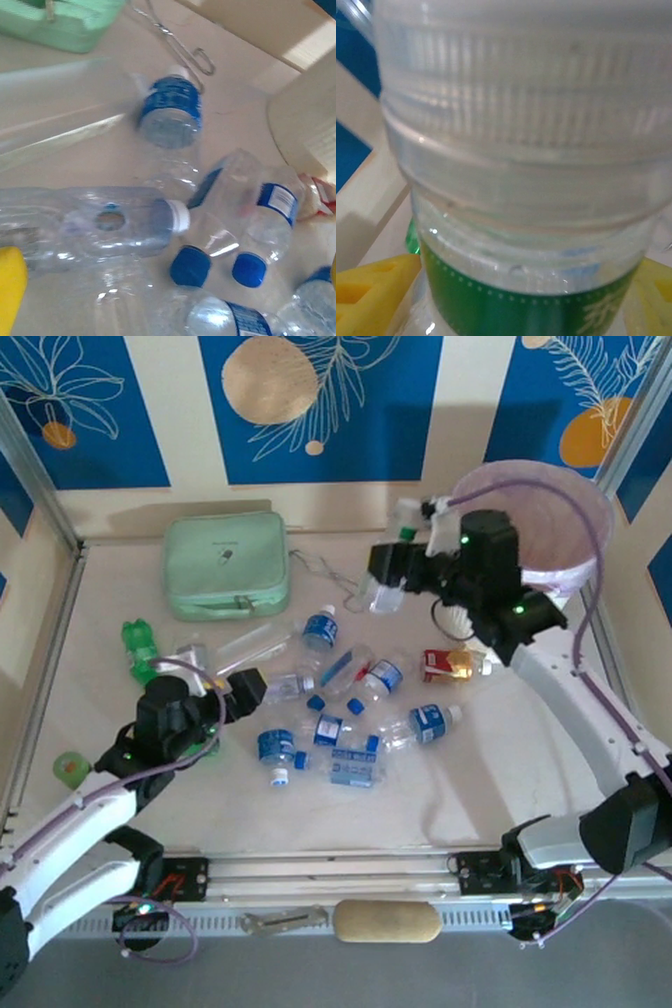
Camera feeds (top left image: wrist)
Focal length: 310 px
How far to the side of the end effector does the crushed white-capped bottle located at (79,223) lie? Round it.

Probably 0.06 metres to the left.

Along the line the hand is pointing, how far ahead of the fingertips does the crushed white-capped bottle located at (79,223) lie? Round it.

It's 0.08 metres.

